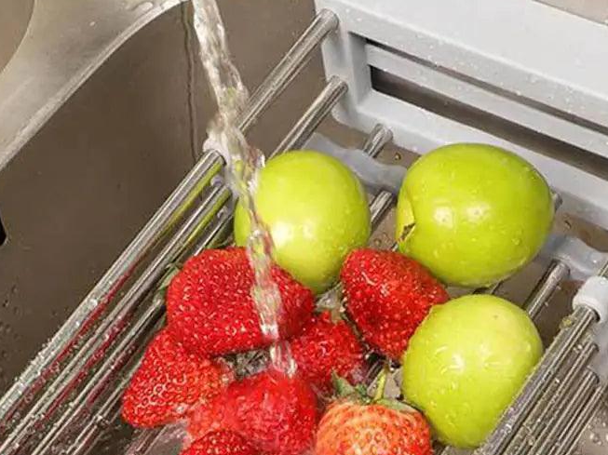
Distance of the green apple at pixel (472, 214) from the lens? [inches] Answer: 33.7 in
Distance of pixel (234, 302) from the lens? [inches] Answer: 33.3 in
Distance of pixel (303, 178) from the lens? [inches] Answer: 34.4 in
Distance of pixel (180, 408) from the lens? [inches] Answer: 34.0 in
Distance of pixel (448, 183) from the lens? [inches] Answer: 33.8 in
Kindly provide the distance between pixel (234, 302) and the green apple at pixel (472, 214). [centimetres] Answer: 10.5 cm
